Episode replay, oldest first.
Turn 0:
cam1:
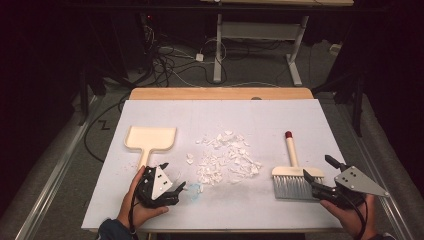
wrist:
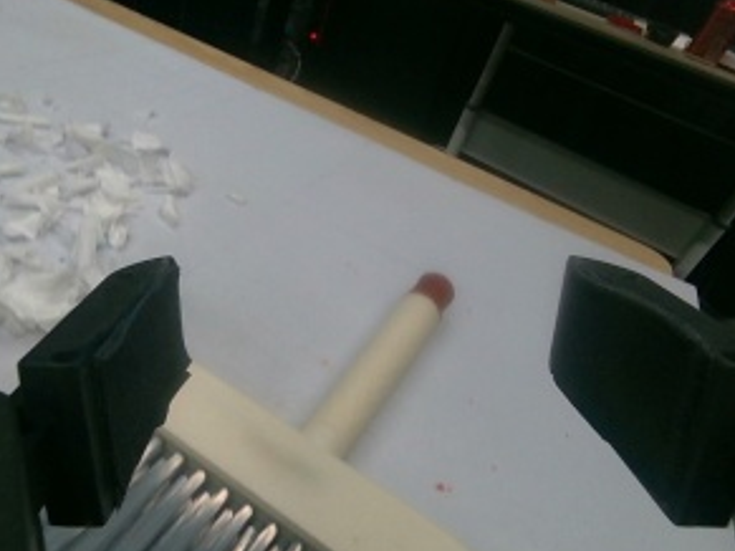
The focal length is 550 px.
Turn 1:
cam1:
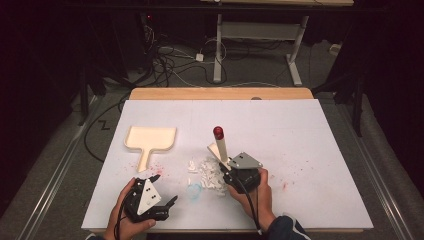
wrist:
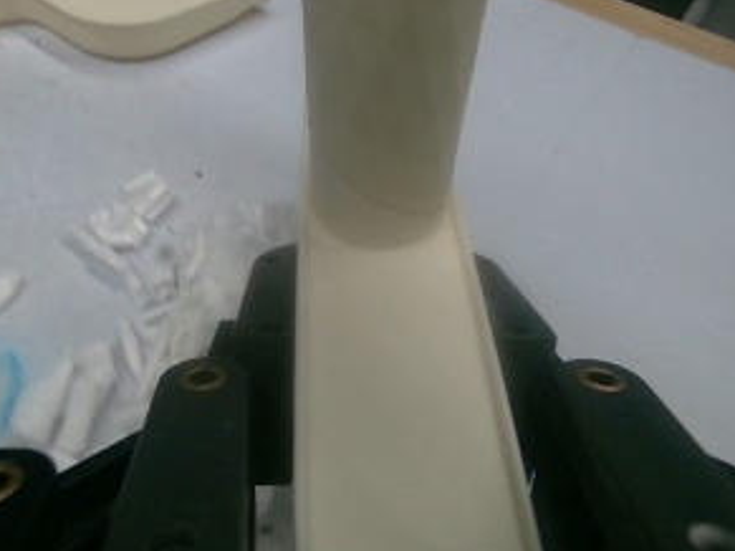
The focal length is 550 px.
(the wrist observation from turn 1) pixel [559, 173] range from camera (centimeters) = 24.8
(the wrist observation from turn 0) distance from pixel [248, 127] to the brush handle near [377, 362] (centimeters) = 24.8
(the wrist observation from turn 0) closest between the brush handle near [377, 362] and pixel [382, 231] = brush handle near [377, 362]
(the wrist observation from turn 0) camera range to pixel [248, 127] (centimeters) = 42.8
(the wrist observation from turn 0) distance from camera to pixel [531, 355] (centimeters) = 31.3
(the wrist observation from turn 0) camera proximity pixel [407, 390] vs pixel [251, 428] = pixel [251, 428]
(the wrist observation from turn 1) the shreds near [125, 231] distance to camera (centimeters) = 18.6
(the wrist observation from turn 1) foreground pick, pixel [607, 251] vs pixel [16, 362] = pixel [16, 362]
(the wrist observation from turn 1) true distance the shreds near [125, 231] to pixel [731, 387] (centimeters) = 21.1
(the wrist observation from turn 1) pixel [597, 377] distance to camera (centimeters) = 7.6
